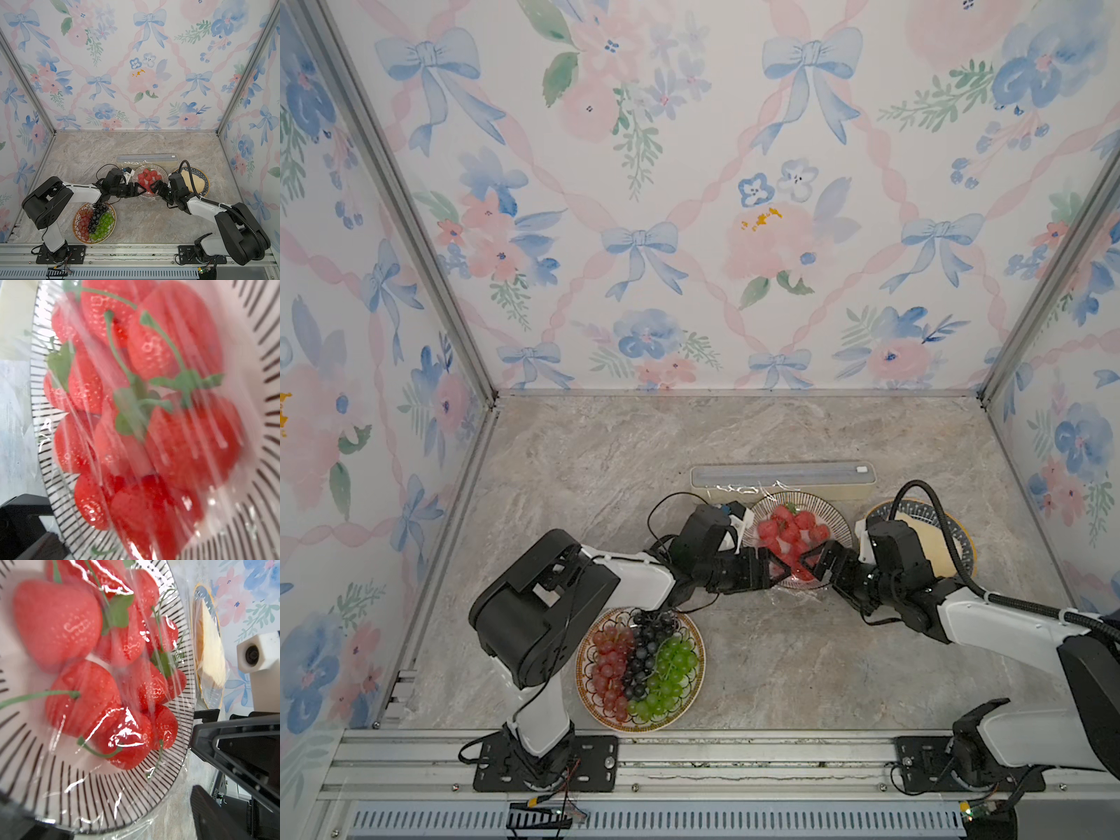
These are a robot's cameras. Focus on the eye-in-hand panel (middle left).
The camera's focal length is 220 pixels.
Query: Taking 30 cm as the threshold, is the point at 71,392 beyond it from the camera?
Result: no
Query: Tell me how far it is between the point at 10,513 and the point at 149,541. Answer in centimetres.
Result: Approximately 14.5 cm.
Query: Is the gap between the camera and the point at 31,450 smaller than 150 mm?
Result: no
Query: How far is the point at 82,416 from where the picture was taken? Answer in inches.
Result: I'd say 5.0 in.
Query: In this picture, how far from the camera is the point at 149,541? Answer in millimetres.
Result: About 108 mm.
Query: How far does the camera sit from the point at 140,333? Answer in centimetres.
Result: Close to 9.1 cm.
